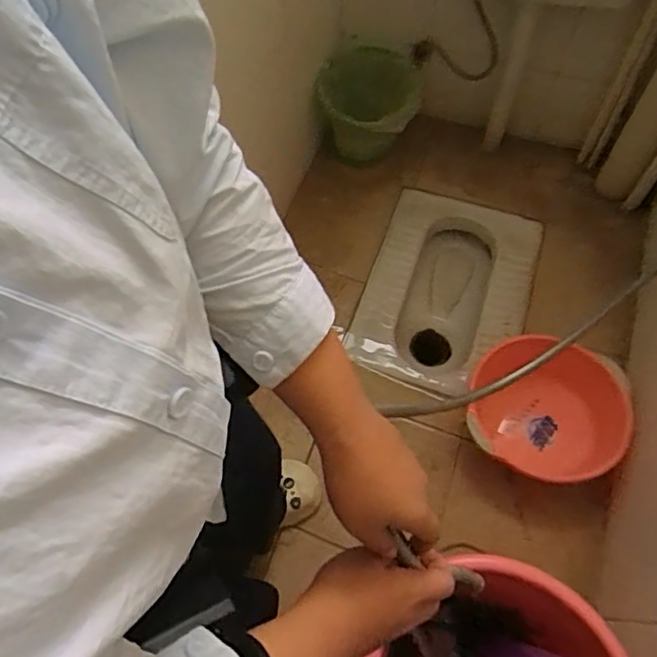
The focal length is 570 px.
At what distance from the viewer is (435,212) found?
4.679 feet

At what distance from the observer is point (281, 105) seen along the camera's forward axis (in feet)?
4.489

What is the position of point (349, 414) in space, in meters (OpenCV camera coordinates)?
(0.012, 0.051, 0.369)

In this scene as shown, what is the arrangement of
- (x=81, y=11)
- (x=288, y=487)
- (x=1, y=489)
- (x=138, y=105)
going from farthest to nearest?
(x=288, y=487) → (x=138, y=105) → (x=81, y=11) → (x=1, y=489)

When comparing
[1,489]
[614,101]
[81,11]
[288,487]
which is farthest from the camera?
[614,101]

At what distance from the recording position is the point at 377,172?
1421 millimetres

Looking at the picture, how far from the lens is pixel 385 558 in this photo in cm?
43.7

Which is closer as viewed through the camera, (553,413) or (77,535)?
(77,535)

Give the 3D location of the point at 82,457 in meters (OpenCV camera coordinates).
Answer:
(-0.079, 0.040, 0.185)

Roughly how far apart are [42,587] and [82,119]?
0.146 meters

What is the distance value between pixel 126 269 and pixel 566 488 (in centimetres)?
115.4

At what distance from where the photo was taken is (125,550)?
0.703ft

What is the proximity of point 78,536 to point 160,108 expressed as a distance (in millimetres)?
175

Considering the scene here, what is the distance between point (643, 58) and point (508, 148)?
0.360 m

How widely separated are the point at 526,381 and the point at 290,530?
0.576 m

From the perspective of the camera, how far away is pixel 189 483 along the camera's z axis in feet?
0.811

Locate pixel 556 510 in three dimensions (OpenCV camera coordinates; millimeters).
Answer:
(430, 335, 1175)

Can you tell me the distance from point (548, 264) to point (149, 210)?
1.311m

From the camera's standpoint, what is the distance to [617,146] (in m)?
1.328

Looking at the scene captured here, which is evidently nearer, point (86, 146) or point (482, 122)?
point (86, 146)

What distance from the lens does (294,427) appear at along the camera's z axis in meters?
1.211

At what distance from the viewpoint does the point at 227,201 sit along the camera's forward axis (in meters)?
0.319

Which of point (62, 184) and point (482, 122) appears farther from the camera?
point (482, 122)
